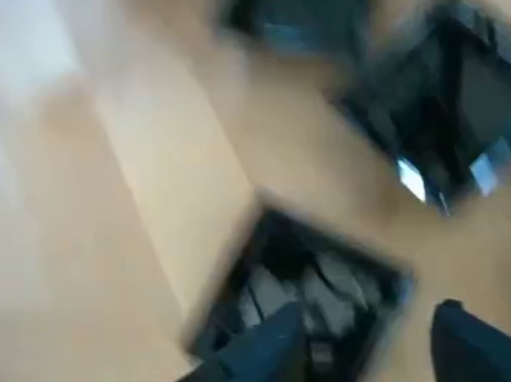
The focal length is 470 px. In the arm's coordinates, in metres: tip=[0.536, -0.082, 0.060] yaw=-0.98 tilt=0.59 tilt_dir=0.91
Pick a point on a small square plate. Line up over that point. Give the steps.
Small square plate: at (332, 299)
Going straight down, the gripper lands at: (388, 329)
Gap right in the image ≈ -0.018 m
Gap up in the image ≈ 0.011 m
Image right, in the arm's axes = (cos(yaw), sin(yaw)) = (cos(-0.98), sin(-0.98)) = (0.557, -0.830)
Image up, in the arm's axes = (-sin(yaw), cos(yaw)) = (0.830, 0.557)
Move = gap right * image right + gap up * image up = -0.018 * (0.557, -0.830) + 0.011 * (0.830, 0.557) = (-0.001, 0.021) m
New position = tip + move = (0.536, -0.082) + (-0.001, 0.021) = (0.535, -0.061) m
Length of the move = sqrt((-0.001)^2 + 0.021^2) = 0.021 m
Lined up already (within 0.02 m)? 0.021 >= 0.02, so no
